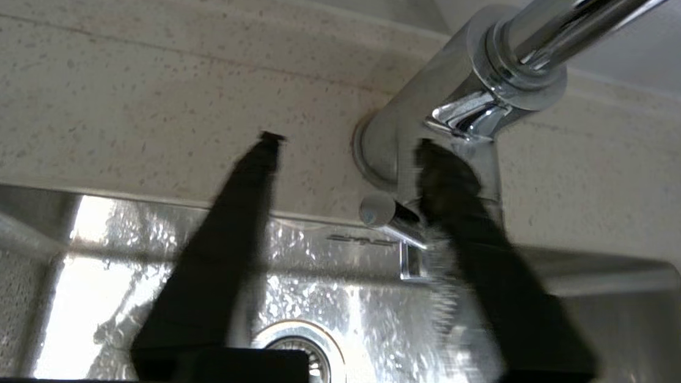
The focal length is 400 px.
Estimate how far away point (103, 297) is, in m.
0.360
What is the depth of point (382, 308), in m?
0.436
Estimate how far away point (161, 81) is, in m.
0.213
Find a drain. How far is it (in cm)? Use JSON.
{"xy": [293, 334], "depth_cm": 40.5}
